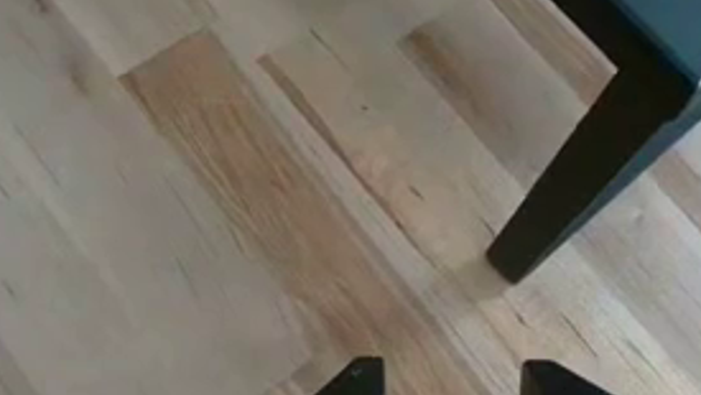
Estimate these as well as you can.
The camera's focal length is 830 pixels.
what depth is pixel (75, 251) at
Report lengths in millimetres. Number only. 269
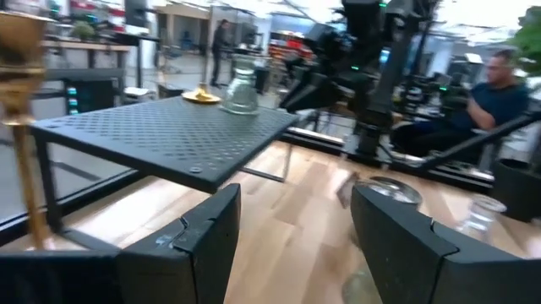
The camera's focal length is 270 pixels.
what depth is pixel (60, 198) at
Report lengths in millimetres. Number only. 357
